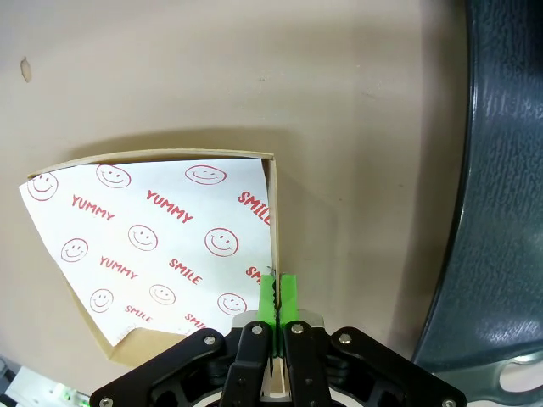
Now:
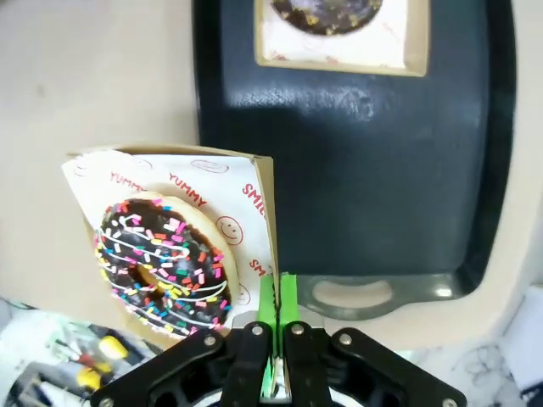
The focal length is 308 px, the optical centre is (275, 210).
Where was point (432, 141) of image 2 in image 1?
out of view
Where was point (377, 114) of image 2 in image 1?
out of view
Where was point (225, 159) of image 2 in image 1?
moved
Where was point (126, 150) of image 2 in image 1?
moved
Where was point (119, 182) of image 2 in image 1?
moved
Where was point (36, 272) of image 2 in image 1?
[51, 353]
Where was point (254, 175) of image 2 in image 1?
moved
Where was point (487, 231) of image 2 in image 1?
out of view
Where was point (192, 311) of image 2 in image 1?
out of view
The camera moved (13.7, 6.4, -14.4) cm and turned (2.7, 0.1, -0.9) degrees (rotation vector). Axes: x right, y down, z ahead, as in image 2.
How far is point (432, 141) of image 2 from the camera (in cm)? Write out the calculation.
Same point in image 1: out of view, so can't triangulate
Depth ≈ 25.0 cm
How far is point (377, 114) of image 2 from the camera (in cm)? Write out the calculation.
Same point in image 1: out of view, so can't triangulate
Depth ≈ 24.8 cm
